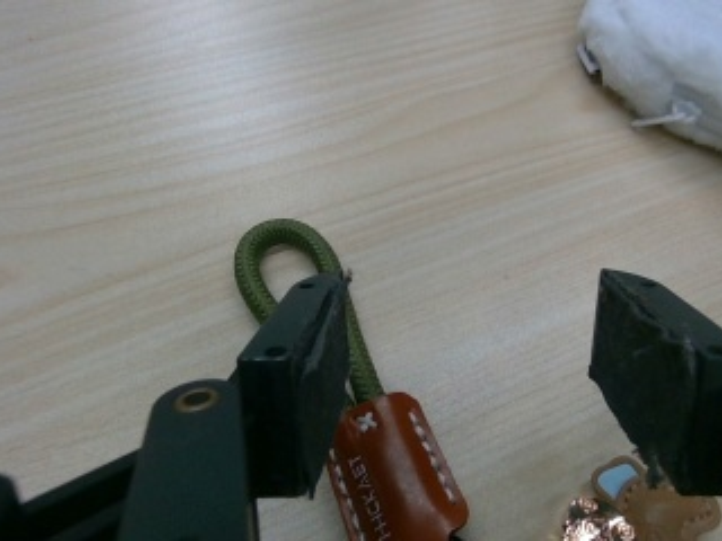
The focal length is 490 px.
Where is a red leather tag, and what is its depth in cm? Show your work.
Pixel: (402, 501)
Opposite edges: (336, 496), (442, 457)
Size in the image = √((442 − 336)² + (496 − 457)²) = 113 px
Actual size ≈ 2.5 cm
Depth = focal length × actual size ÷ size in the image = 490 × 2.5 ÷ 113 = 10.8 cm
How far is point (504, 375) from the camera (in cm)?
13.4
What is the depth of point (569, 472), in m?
0.12
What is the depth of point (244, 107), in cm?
18.1
